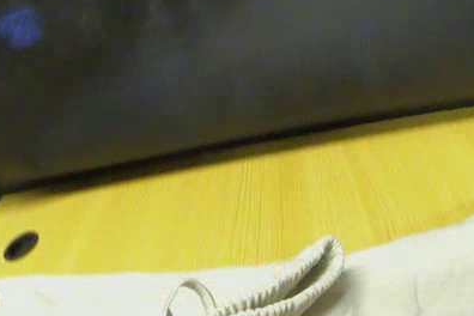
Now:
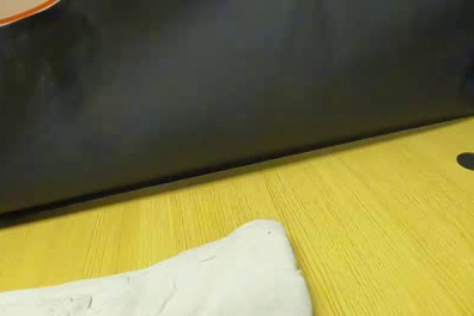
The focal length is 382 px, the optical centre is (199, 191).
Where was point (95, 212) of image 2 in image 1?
[241, 167]
